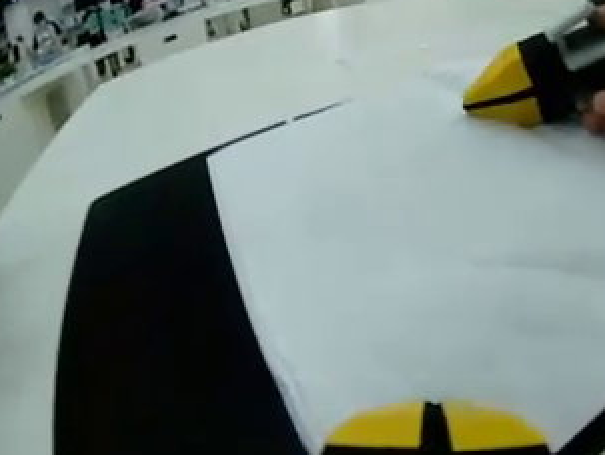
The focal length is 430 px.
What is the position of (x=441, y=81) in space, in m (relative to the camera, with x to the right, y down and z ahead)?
(0.112, -0.123, 0.323)

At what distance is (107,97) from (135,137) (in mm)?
377

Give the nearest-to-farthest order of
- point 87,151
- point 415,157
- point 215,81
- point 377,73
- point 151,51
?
point 415,157 → point 377,73 → point 87,151 → point 215,81 → point 151,51

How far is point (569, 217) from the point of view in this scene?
0.524 feet

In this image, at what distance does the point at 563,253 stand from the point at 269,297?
0.126m

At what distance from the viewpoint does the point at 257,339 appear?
166 millimetres

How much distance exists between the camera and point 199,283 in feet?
0.676

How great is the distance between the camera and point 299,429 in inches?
5.04

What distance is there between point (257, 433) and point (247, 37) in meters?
0.870

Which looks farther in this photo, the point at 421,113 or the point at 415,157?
the point at 421,113

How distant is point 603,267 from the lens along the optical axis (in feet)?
0.433

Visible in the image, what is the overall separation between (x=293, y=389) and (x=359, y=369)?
0.025 meters

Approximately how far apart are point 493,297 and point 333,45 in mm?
533

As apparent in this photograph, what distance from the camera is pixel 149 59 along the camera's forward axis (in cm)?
207.0

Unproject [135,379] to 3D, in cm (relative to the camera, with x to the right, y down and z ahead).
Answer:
(-7.7, 6.4, 16.6)

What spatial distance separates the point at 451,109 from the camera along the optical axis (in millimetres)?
277

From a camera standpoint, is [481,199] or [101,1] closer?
[481,199]

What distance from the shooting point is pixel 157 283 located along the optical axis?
215 millimetres

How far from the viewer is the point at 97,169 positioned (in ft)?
1.302

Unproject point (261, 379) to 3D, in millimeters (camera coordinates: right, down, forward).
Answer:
(-18, 55, 150)

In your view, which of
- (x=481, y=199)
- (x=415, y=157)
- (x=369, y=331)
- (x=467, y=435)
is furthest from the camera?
(x=415, y=157)

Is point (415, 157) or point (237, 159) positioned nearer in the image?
point (415, 157)

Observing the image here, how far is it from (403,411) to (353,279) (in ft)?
0.270
